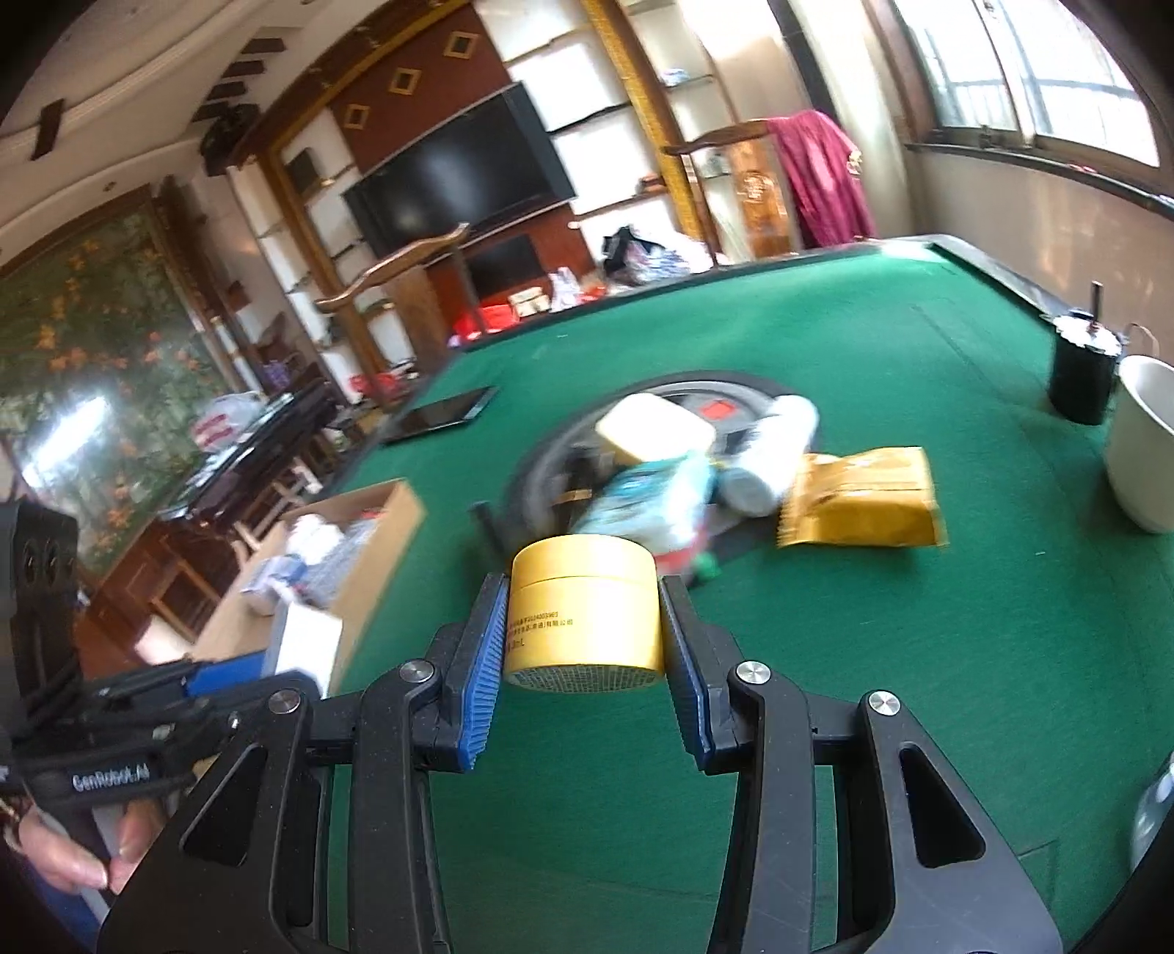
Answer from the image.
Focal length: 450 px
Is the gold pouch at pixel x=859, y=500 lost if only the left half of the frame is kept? Yes.
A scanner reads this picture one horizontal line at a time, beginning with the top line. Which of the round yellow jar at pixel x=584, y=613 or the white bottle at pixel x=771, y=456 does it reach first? The white bottle.
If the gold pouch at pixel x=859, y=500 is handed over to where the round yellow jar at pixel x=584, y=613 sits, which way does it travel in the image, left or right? Left.
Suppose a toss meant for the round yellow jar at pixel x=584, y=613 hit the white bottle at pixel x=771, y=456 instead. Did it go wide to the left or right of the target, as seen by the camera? Right.
